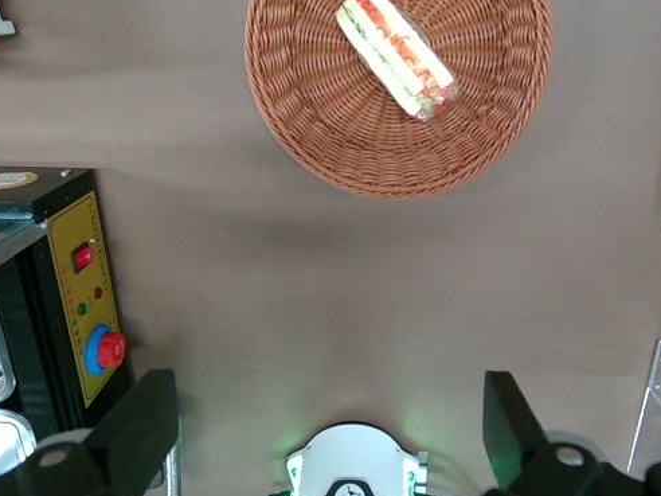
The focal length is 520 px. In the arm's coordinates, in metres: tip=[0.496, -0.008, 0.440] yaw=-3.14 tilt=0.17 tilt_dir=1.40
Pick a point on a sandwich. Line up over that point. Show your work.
Sandwich: at (397, 49)
Where the gripper would land: (370, 130)
Gap right in the picture ≈ 0.026 m
Gap up in the picture ≈ 0.087 m
Picture right, in the arm's axes = (cos(yaw), sin(yaw)) = (cos(-3.14), sin(-3.14)) = (-1.000, -0.002)
Picture up, in the arm's axes = (-sin(yaw), cos(yaw)) = (0.002, -1.000)
Move = gap right × picture right + gap up × picture up = 0.026 × (-1.000, -0.002) + 0.087 × (0.002, -1.000) = (-0.026, -0.087) m
Target = tip + move = (0.496, -0.008) + (-0.026, -0.087) = (0.470, -0.095) m
Distance to move = √((-0.026)² + (-0.087)²) = 0.091 m
Lined up to begin with (within 0.02 m)? 0.091 ≥ 0.02, so no
